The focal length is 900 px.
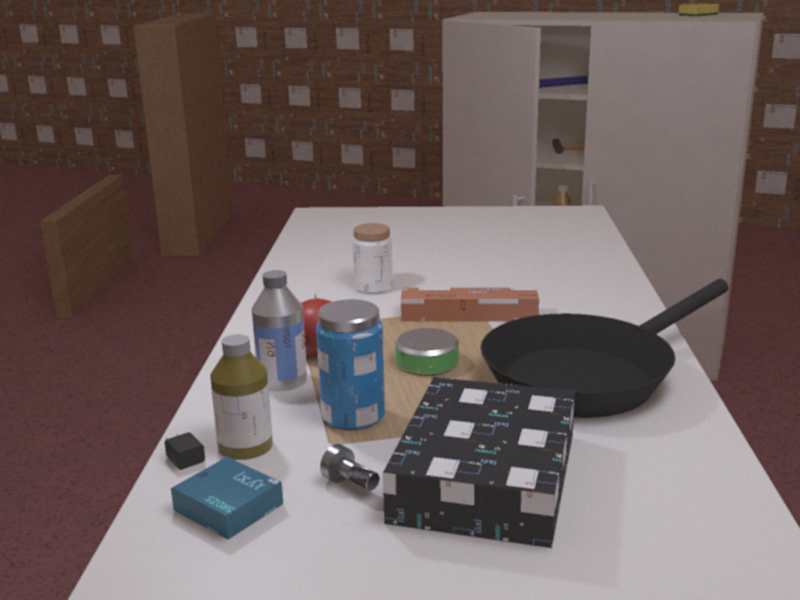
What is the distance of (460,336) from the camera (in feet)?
4.225

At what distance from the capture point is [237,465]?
3.035ft

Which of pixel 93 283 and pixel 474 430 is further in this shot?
pixel 93 283

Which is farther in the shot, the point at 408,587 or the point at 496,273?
the point at 496,273

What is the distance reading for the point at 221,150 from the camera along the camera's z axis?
4.203m

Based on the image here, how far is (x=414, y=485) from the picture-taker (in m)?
0.845

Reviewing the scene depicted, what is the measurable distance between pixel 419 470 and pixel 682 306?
54.5 cm

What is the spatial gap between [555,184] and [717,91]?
689 mm

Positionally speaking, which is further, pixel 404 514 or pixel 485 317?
pixel 485 317

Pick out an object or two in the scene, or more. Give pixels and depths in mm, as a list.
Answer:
- bottle (279, 333): 1110 mm
- pan (590, 354): 1213 mm

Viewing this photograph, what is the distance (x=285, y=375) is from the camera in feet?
3.714

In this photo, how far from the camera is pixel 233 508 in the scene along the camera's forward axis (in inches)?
33.61

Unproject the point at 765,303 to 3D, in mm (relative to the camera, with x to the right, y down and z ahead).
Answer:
(1297, 12, 3200)

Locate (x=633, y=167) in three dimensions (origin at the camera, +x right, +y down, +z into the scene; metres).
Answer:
(0.651, -0.369, 2.514)

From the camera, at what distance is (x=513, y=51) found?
2.339m

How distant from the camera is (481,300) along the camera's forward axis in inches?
52.14

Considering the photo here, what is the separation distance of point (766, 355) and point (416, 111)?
2.292 m

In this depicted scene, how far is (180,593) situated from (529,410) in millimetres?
395
